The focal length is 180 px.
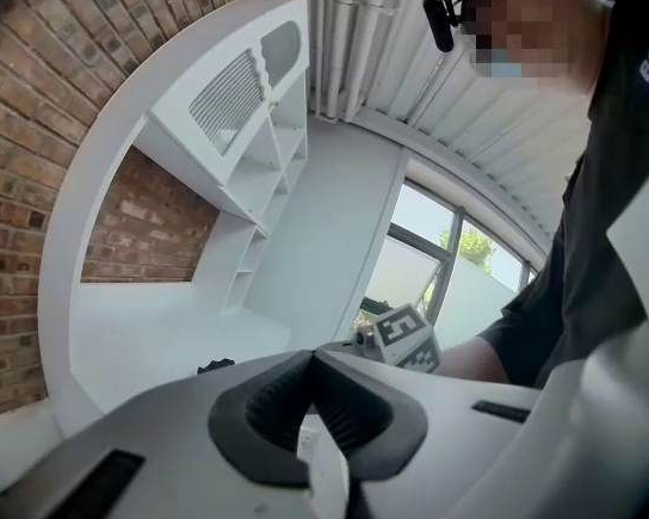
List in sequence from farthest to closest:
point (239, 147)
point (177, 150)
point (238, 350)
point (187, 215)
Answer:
1. point (187, 215)
2. point (238, 350)
3. point (239, 147)
4. point (177, 150)

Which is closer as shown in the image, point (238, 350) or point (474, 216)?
point (238, 350)

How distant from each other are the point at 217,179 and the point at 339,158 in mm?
1471

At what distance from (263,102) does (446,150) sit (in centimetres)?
210.3

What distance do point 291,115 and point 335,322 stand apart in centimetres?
150.4

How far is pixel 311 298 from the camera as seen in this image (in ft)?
4.816

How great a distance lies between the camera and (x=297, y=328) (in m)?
1.434

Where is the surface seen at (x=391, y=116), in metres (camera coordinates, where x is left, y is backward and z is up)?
(-0.753, -1.630, 1.563)

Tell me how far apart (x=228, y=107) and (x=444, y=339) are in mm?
2703

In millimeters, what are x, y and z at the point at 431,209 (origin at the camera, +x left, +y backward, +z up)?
(-1306, -2013, 615)

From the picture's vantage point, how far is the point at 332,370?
0.087 meters

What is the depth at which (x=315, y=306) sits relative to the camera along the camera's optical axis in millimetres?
1465

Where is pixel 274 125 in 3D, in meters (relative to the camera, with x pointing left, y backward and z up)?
(0.284, -0.917, 0.805)

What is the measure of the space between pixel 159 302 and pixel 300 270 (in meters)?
1.041

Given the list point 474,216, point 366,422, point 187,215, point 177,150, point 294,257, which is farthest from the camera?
point 474,216

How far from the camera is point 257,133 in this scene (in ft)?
2.094

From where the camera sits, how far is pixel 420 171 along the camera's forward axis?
1.830 meters

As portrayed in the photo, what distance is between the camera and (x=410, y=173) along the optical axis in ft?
6.307

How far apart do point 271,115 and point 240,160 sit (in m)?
0.329

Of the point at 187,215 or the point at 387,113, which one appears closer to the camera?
the point at 187,215

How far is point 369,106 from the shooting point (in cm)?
161.7

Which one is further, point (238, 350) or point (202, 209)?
point (202, 209)

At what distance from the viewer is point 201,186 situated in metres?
0.545
